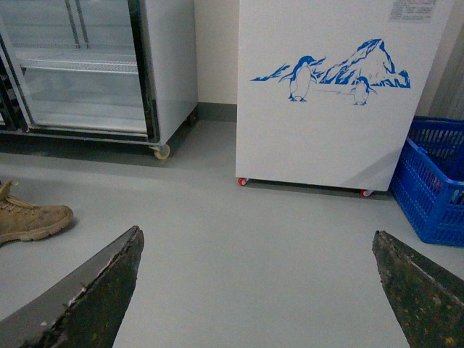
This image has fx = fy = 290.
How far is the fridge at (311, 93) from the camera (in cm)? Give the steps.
Actual span ~ 48.2 cm
Endpoints: (238, 92), (420, 96)
Apparent span = sqrt((420 - 238)**2 + (96 - 92)**2) = 182 px
Distance from the camera = focal length * actual span / apparent span = 290 * 48.2 / 182 = 76.8 cm
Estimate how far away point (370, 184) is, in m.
0.90
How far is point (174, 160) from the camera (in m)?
1.18
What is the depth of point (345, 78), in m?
0.76
